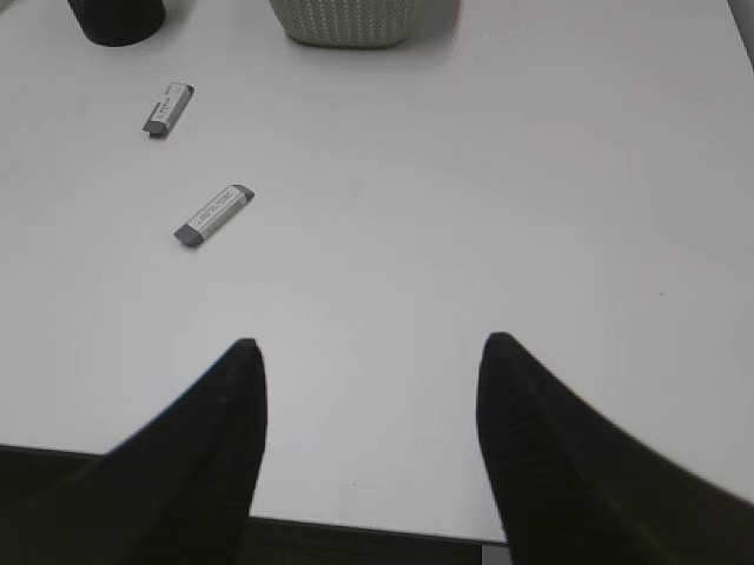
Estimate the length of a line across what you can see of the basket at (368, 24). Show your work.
Physical span ≈ 11.5 cm
Opposite edges: (282, 24), (414, 24)
Apparent span = 414 - 282 = 132 px
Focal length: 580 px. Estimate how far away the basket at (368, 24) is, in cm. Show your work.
Distance from the camera = focal length · physical span / apparent span = 580 · 11.5 / 132 = 50.5 cm
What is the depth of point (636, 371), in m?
0.352
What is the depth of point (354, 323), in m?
0.374
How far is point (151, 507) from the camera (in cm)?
6.6
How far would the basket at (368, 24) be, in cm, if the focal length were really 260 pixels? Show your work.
Distance from the camera = focal length · physical span / apparent span = 260 · 11.5 / 132 = 22.7 cm
